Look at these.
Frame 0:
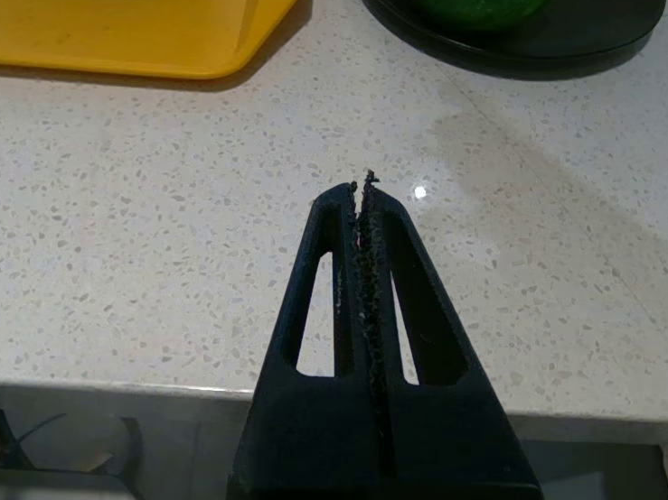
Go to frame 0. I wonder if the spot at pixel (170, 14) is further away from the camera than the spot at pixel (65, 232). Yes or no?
Yes.

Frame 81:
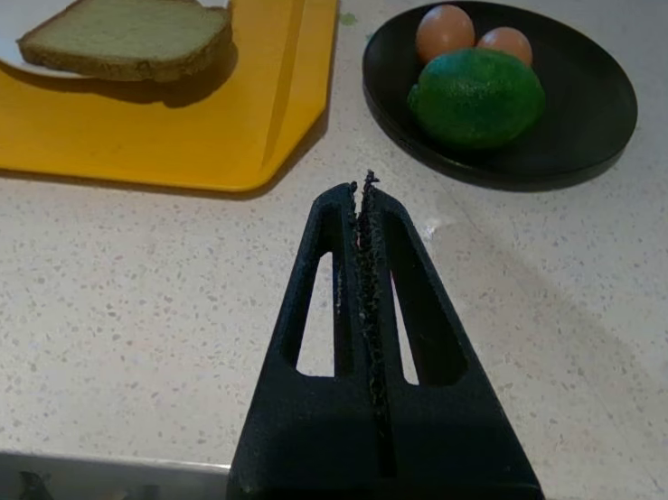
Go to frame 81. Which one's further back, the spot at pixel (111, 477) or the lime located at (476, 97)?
The lime located at (476, 97) is the farther one.

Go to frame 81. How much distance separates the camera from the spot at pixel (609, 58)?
I'd say 18.3 in.

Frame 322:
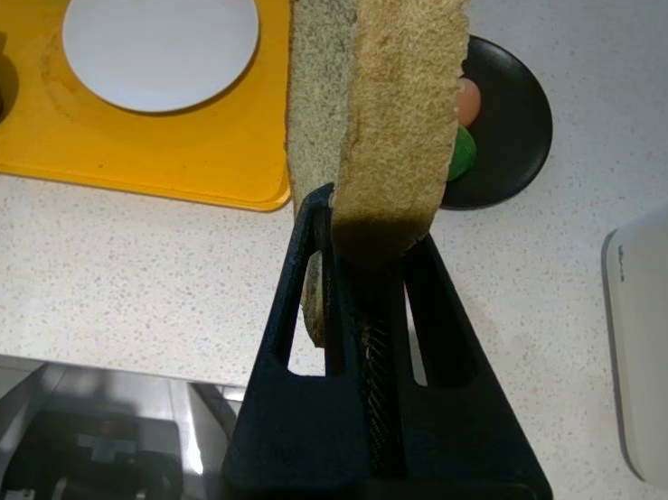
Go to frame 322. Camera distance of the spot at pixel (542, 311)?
Its depth is about 22.7 in.

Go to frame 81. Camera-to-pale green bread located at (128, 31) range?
The camera is 16.6 in from the pale green bread located at (128, 31).

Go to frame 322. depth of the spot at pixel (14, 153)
Estimated at 22.3 in.

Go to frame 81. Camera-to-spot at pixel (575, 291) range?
Approximately 14.2 in.

